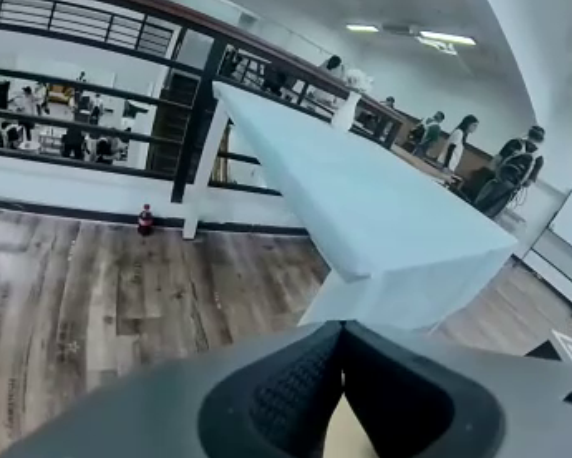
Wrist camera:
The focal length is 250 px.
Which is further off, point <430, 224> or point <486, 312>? point <486, 312>
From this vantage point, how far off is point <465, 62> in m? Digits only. 3.40
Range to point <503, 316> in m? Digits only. 1.68
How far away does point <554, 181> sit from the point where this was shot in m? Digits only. 2.61
